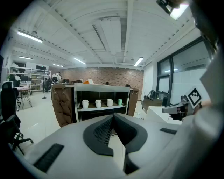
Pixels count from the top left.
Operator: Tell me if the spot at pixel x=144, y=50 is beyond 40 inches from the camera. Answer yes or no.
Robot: Yes
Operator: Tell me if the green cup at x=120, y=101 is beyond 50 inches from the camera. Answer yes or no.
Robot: No
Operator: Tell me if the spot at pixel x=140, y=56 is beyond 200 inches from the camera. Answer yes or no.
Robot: No
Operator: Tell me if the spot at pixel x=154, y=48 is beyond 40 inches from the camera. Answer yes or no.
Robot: Yes
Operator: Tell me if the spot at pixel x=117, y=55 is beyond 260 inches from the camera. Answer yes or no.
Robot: No
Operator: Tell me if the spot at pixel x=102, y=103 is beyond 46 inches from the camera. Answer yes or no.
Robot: No
